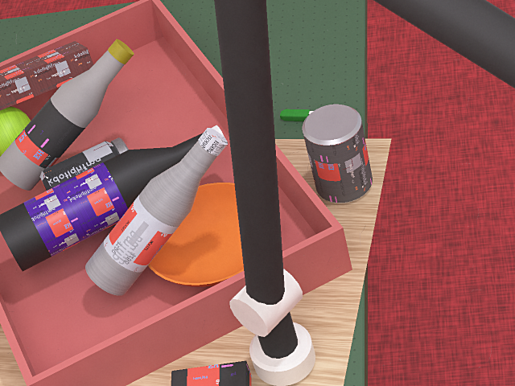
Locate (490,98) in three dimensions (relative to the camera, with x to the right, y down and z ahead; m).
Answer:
(0.528, -0.214, 2.703)

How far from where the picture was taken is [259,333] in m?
1.28

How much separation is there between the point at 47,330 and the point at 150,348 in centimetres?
16.8

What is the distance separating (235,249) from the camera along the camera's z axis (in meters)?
1.49

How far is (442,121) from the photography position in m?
2.68

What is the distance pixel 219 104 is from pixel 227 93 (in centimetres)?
67.6

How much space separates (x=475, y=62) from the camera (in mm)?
850

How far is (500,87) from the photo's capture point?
8.934 ft

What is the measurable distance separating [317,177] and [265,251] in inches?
13.42

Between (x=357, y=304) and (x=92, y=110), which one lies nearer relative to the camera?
(x=357, y=304)

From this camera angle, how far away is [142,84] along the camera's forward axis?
5.824ft

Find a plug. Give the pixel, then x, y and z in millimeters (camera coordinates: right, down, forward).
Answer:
[294, 115], at (52, -107, 1643)

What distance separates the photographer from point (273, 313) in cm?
125.6

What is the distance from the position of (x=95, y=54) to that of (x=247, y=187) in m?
0.78

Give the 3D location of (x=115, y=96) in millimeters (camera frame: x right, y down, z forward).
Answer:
(-210, -144, 1768)

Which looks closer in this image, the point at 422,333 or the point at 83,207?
the point at 83,207

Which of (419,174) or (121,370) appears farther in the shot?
(419,174)

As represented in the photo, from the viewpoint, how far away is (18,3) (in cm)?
337.9
